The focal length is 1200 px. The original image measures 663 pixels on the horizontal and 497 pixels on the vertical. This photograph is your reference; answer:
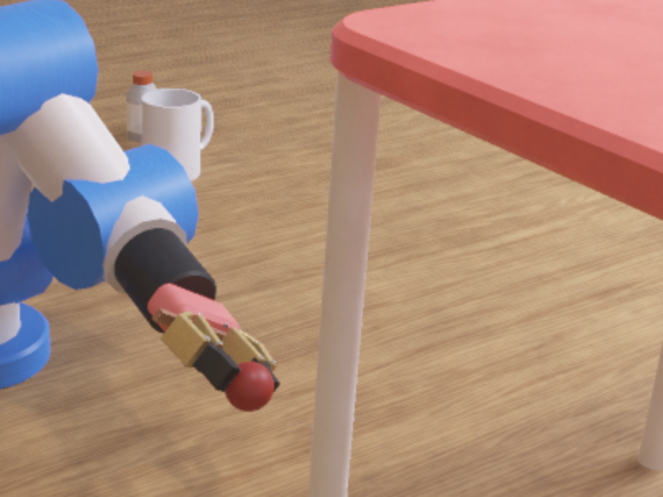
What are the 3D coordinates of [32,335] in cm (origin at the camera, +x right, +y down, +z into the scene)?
(-30.3, 8.8, 119.3)

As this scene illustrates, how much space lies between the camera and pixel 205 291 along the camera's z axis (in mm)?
1026

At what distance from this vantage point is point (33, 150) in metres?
1.029

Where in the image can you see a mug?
[176,125]

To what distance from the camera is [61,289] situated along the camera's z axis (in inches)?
53.53

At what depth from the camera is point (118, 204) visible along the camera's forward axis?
105.1 cm

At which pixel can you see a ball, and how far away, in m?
(250,387), 0.932 m

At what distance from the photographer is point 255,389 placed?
0.933 metres

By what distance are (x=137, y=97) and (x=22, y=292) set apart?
66.3cm

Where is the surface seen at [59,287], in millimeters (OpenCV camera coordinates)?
(-313, 46, 1363)

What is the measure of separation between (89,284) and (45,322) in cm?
17.9

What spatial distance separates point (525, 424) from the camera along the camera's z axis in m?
1.179

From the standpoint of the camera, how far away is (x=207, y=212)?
1582 millimetres

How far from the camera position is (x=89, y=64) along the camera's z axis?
3.405 feet
